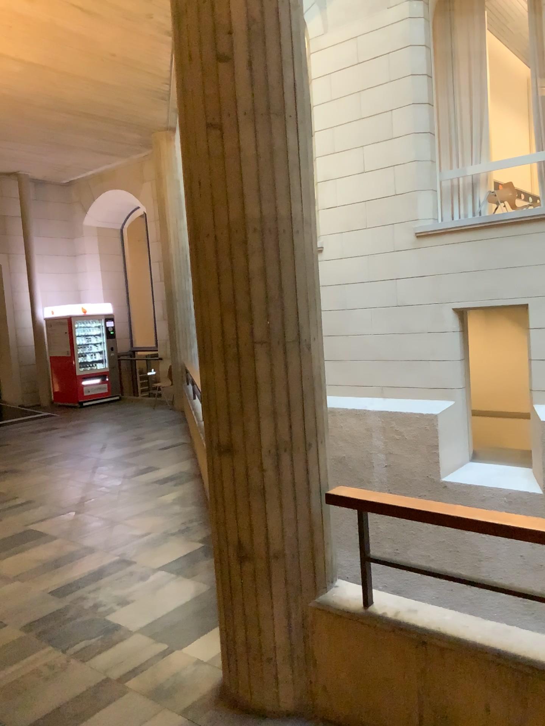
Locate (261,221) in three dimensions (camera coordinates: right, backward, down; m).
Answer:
(-0.04, -2.31, -0.51)

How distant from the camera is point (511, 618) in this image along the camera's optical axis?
2066mm

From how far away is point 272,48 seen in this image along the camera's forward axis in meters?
2.29

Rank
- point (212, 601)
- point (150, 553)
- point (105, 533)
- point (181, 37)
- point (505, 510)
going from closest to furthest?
point (505, 510) → point (181, 37) → point (212, 601) → point (150, 553) → point (105, 533)

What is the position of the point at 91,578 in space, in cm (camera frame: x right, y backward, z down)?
(-115, -386, 143)

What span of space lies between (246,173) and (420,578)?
5.45 ft

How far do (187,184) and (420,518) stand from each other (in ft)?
5.15

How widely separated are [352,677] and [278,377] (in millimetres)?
1208

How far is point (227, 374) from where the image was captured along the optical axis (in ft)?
7.85

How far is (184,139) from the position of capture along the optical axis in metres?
2.40

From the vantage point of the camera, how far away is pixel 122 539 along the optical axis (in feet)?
14.7

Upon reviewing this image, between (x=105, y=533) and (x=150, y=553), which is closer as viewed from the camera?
(x=150, y=553)

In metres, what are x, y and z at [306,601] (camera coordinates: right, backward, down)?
(0.15, -2.48, 1.01)

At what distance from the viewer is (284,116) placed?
231 cm

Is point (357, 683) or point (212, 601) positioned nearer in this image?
point (357, 683)

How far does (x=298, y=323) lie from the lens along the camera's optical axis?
2.37 m

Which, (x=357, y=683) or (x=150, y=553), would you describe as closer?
(x=357, y=683)

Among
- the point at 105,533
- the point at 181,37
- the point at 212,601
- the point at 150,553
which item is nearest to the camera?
the point at 181,37

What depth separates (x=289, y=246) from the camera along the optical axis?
234cm

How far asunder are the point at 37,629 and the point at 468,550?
2415 mm

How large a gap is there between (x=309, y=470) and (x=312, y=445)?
10 cm

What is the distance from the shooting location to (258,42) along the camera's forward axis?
2.27 metres

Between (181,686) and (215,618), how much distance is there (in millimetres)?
347
